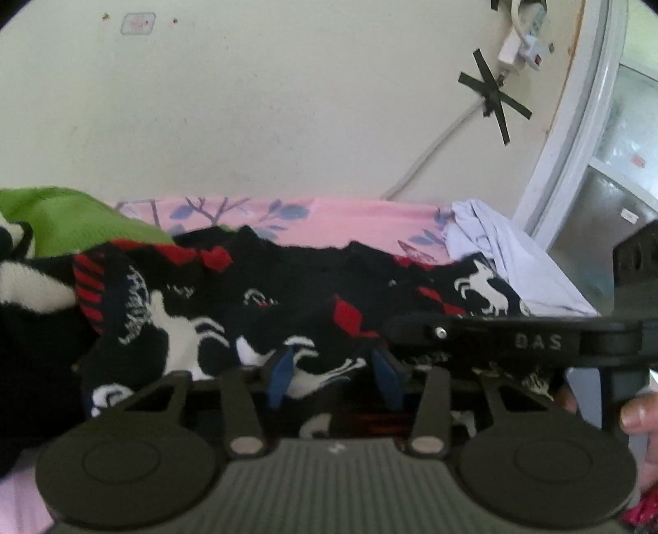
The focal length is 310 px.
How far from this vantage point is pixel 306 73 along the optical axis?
279 millimetres

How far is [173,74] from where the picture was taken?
0.716ft

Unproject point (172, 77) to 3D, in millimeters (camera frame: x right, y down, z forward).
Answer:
(-167, -205, 220)

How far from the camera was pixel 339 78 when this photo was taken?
0.972 ft

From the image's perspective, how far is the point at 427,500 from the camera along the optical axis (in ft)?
0.14

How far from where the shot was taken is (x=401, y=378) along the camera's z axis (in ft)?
0.33

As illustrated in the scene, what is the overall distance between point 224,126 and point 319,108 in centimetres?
11.2

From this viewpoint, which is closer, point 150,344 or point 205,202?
point 150,344

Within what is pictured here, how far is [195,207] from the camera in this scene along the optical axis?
1.022 ft

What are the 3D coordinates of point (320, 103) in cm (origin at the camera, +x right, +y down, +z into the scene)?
(-2.1, -20.7, 30.9)

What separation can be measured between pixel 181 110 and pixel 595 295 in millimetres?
803

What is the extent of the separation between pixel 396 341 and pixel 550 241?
24.09 inches

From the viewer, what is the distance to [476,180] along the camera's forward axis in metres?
0.49

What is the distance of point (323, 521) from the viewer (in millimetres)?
37

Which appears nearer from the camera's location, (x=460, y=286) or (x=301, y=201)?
(x=460, y=286)

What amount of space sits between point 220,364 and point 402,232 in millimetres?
317

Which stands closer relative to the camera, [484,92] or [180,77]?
[180,77]
